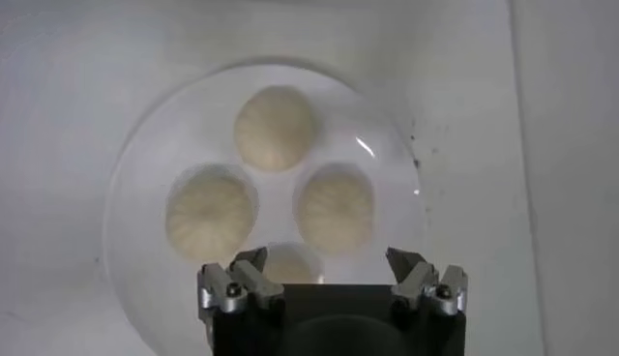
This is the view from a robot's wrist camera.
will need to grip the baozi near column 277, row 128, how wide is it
About 8.5 centimetres.
